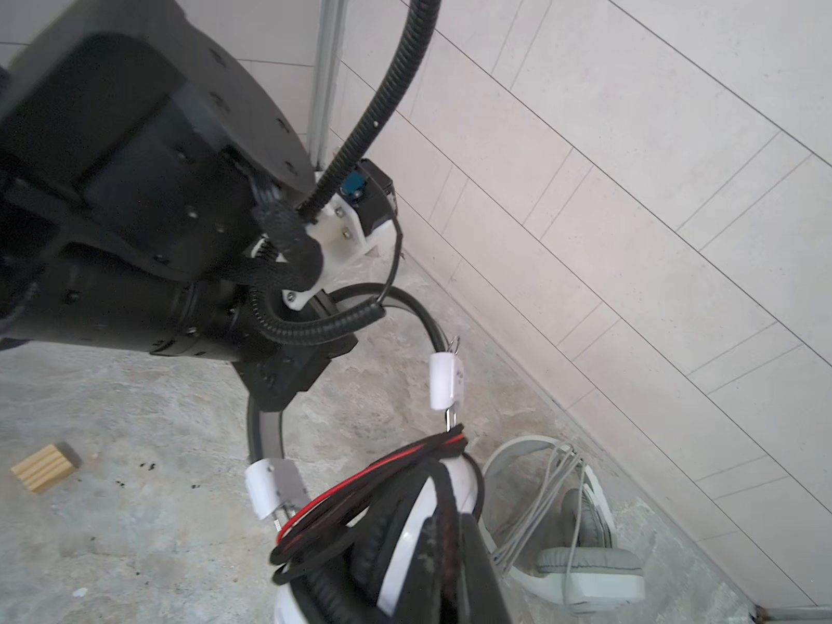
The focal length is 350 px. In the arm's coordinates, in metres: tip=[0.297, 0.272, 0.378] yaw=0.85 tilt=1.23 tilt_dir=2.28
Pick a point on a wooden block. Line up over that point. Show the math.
Wooden block: at (44, 469)
Going straight down, the gripper lands at: (353, 600)
Offset right in the image ≈ -0.261 m
Offset up in the image ≈ 0.110 m
Image right, in the arm's axes = (cos(yaw), sin(yaw)) = (cos(0.85), sin(0.85)) = (0.660, 0.751)
Image up, in the arm's axes = (-sin(yaw), cos(yaw)) = (-0.751, 0.660)
Move = offset right * image right + offset up * image up = -0.261 * (0.660, 0.751) + 0.110 * (-0.751, 0.660) = (-0.255, -0.123) m
Target = tip + move = (0.297, 0.272) + (-0.255, -0.123) = (0.042, 0.149) m
Distance to move = sqrt((-0.255)^2 + (-0.123)^2) = 0.283 m
Already lined up (within 0.02 m)? 0.283 >= 0.02, so no
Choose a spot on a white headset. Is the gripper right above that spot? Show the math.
White headset: at (606, 583)
Going straight down, the gripper lands at: (353, 600)
Offset right in the image ≈ 0.287 m
Offset up in the image ≈ 0.040 m
Image right, in the arm's axes = (cos(yaw), sin(yaw)) = (cos(0.85), sin(0.85)) = (0.660, 0.751)
Image up, in the arm's axes = (-sin(yaw), cos(yaw)) = (-0.751, 0.660)
Move = offset right * image right + offset up * image up = 0.287 * (0.660, 0.751) + 0.040 * (-0.751, 0.660) = (0.159, 0.242) m
Target = tip + move = (0.297, 0.272) + (0.159, 0.242) = (0.456, 0.514) m
Distance to move = sqrt(0.159^2 + 0.242^2) = 0.290 m
Lined up (within 0.02 m)? 0.290 >= 0.02, so no
